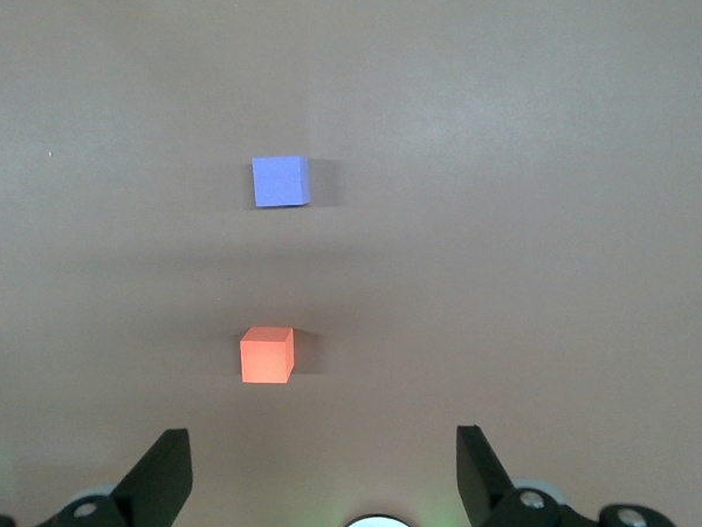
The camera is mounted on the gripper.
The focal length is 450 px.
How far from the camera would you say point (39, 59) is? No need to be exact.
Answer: Approximately 616 millimeters.
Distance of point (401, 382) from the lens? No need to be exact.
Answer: Looks like 668 millimeters.
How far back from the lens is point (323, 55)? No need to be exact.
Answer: Estimated at 586 millimeters.
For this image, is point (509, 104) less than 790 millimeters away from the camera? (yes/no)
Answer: Yes.
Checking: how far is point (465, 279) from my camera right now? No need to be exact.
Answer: The depth is 629 millimeters.
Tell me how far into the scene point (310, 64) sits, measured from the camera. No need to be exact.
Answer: Maybe 590 millimeters.
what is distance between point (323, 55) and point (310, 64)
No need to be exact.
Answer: My estimate is 20 millimeters.
